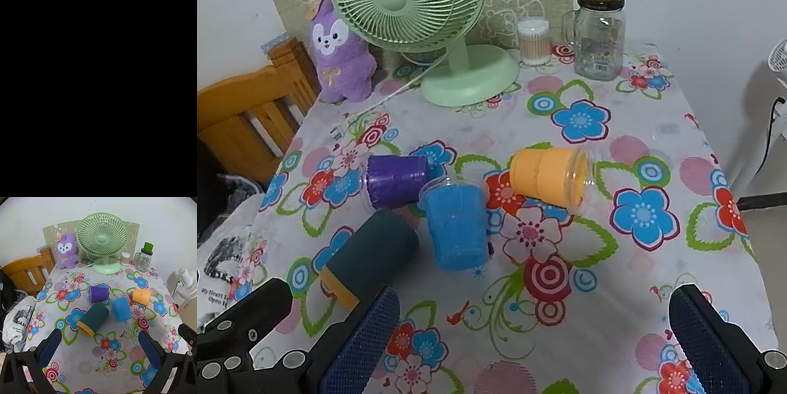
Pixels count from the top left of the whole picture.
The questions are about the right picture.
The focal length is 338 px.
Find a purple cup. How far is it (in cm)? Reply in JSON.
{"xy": [396, 178], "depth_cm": 36.9}
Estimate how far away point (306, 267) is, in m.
0.359
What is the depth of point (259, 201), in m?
0.621
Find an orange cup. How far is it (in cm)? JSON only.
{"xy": [549, 177], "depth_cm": 34.3}
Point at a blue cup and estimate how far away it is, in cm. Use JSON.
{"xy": [457, 227], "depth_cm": 32.0}
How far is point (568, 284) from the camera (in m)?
0.328
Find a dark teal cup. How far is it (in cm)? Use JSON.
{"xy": [371, 253], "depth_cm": 31.2}
